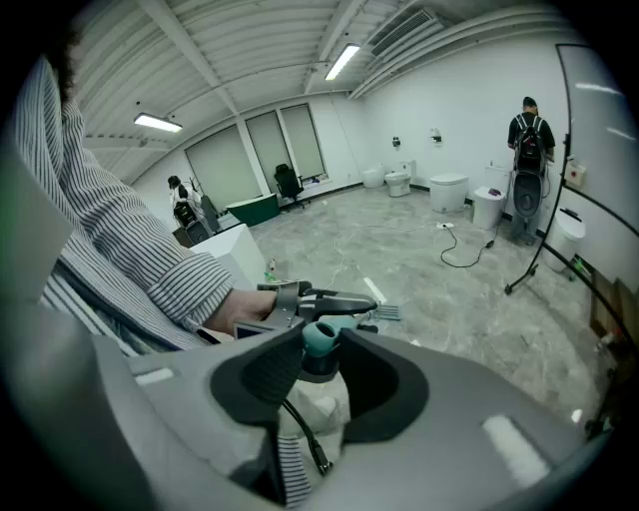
How much larger is the depth of point column 268, row 220 than that of point column 423, row 194 in metres? A rough figure will do. Tell me briefly. About 0.9m further away.
Could you estimate how far point column 412, row 231 is from the camera in metres? A rough figure will do. Tell me briefly. 1.7m from the camera.
farther from camera: point column 393, row 205 or point column 317, row 303? Tell me briefly. Point column 393, row 205, I'd say.
